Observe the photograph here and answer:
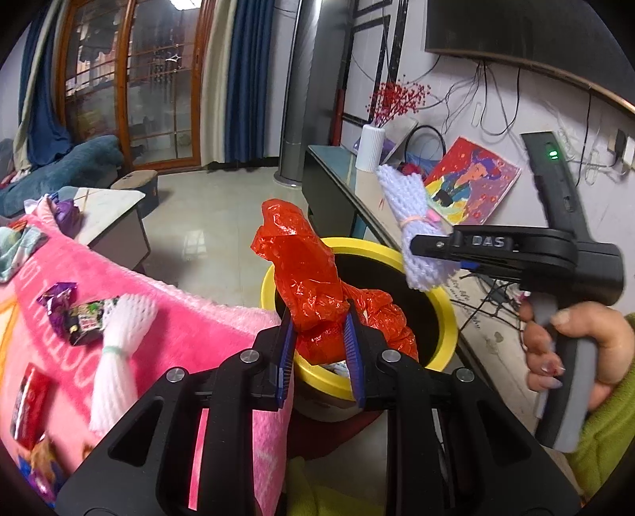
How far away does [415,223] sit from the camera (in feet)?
0.744

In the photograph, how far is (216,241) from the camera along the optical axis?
1172 millimetres

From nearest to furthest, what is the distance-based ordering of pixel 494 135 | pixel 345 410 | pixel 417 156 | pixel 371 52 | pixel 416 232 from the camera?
pixel 416 232
pixel 345 410
pixel 494 135
pixel 417 156
pixel 371 52

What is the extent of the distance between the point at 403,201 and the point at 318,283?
177 millimetres

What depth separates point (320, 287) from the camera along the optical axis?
11.4cm

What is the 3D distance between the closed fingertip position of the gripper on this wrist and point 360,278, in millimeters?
301

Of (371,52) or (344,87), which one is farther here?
(344,87)

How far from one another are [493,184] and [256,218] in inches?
47.34

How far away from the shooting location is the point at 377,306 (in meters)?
0.135

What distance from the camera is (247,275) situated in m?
1.023

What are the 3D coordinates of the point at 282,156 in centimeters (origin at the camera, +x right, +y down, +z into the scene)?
(-25.9, -72.3, 172.2)

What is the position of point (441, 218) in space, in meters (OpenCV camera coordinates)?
(0.408, -0.111, 0.725)

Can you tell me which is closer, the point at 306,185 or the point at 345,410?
the point at 345,410

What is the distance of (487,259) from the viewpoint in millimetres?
123

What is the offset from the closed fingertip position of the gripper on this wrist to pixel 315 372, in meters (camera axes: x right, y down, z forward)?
(-0.001, 0.078, 0.083)

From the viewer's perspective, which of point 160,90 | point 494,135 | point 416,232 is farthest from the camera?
point 160,90

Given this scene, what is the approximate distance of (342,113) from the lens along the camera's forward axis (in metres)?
1.646

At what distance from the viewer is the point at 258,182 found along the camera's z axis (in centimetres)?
177.3

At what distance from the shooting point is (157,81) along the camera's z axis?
4.626 feet

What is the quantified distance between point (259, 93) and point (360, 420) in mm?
2007

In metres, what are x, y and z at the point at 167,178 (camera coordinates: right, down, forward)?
(-1.279, -0.641, 1.745)

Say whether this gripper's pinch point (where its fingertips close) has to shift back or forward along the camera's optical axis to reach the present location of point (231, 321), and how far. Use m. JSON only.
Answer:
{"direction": "forward", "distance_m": 0.075}

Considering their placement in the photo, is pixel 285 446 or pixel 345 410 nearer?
pixel 285 446

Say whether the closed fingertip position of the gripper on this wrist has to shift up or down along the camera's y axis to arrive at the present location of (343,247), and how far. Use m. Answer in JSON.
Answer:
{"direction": "up", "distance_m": 0.043}

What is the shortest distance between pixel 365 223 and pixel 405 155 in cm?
53.9

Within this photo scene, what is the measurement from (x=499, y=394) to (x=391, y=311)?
0.352m
